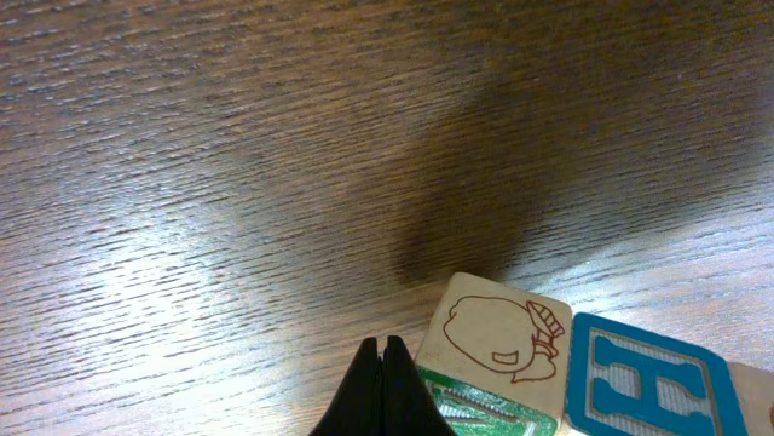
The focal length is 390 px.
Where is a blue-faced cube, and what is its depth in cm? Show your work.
Pixel: (651, 385)
Opposite edges: (570, 374), (729, 374)
Apparent span = 729 − 570 = 159 px
Real span ≈ 3.4 cm
Depth = focal length × real span / apparent span = 390 × 3.4 / 159 = 8.3 cm
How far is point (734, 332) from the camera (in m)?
0.14
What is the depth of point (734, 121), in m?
0.09
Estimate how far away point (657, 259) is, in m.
0.11
